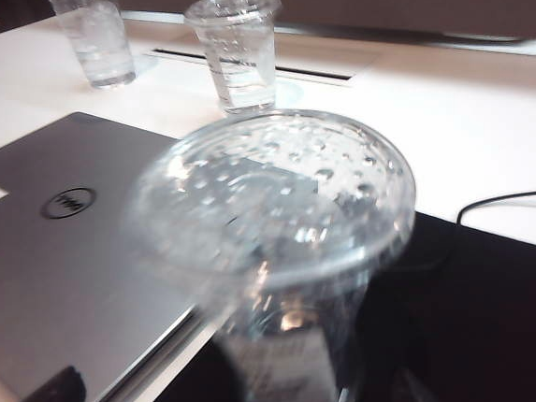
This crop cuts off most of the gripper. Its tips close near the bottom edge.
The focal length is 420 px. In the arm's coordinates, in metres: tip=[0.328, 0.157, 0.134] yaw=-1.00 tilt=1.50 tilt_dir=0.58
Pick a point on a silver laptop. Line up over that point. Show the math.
Silver laptop: at (63, 296)
Going straight down, the gripper lands: below the picture
Error right in the picture ~ -0.133 m
Error up in the picture ~ 0.124 m
Picture right, in the arm's axes = (cos(yaw), sin(yaw)) = (cos(-1.00), sin(-1.00)) = (0.540, -0.841)
Picture up, in the arm's axes = (-sin(yaw), cos(yaw)) = (0.841, 0.540)
Move = error right * picture right + error up * picture up = -0.133 * (0.540, -0.841) + 0.124 * (0.841, 0.540) = (0.032, 0.179) m
Goal = tip + move = (0.328, 0.157) + (0.032, 0.179) = (0.360, 0.336) m
Distance to move = sqrt(0.032**2 + 0.179**2) = 0.182 m
Lined up before moving (within 0.02 m)? 0.182 >= 0.02, so no
